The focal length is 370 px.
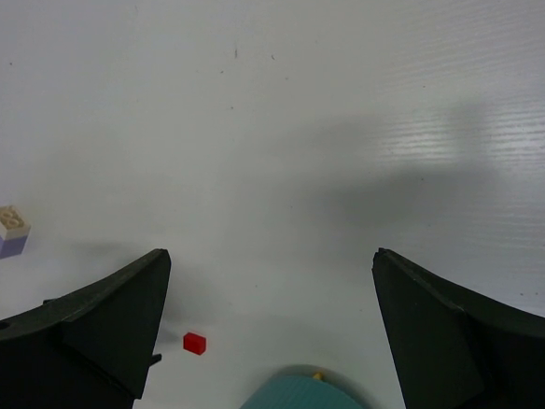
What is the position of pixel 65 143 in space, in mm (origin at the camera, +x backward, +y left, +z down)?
(-465, 262, -77)

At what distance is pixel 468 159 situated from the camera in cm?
26.2

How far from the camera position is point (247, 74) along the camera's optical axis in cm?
33.3

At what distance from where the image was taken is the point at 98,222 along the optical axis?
18.09 inches

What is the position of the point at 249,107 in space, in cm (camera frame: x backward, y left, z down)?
(-33.7, 2.1, -8.9)

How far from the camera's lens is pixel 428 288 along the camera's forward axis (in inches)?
3.88

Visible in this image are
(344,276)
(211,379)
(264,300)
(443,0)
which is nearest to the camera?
(443,0)

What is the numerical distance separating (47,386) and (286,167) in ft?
0.900

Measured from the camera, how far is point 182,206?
0.392 m

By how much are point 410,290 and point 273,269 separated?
249 mm

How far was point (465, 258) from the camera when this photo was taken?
0.273m

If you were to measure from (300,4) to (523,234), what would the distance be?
0.809 feet

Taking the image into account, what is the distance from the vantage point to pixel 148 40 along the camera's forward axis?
37.9cm

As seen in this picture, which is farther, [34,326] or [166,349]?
[166,349]

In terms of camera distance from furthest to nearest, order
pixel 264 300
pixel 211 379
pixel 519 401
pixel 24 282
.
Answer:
pixel 24 282
pixel 211 379
pixel 264 300
pixel 519 401

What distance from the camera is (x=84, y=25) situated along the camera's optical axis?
0.419 meters

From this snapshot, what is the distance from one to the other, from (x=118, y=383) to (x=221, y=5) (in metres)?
0.329

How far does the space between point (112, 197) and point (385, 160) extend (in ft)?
1.052

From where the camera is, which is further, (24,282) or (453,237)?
(24,282)

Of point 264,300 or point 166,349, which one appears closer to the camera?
point 264,300

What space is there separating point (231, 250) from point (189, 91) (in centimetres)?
16.4

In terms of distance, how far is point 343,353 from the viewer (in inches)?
13.06

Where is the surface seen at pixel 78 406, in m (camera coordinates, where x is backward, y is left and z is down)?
(-0.080, 0.042, 0.044)
